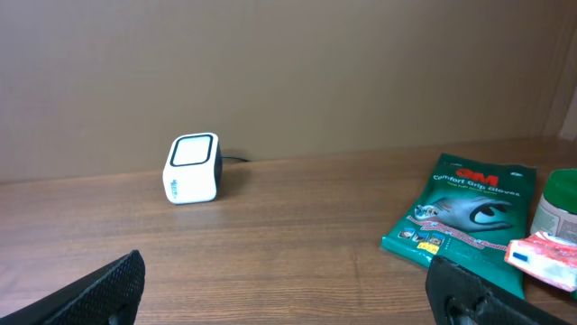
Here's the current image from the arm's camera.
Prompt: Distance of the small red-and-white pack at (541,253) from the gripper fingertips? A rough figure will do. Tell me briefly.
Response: 311 mm from the fingertips.

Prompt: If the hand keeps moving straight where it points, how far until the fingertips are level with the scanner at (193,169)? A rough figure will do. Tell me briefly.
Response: The scanner at (193,169): 373 mm.

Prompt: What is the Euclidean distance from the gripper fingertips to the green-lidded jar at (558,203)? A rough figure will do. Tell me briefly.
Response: 364 mm.

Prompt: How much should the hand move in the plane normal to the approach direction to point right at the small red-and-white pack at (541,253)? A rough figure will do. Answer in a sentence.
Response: Shift 245 mm right and 124 mm down.

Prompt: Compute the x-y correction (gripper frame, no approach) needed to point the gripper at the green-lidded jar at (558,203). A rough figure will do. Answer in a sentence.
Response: It's 291 mm right and 99 mm down.

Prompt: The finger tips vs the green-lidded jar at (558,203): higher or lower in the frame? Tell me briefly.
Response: The finger tips are lower in the frame.

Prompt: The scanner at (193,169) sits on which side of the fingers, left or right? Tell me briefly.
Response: Left, judging by the image.

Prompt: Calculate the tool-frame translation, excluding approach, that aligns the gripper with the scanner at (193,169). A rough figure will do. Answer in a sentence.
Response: Move 159 mm left and 146 mm down.

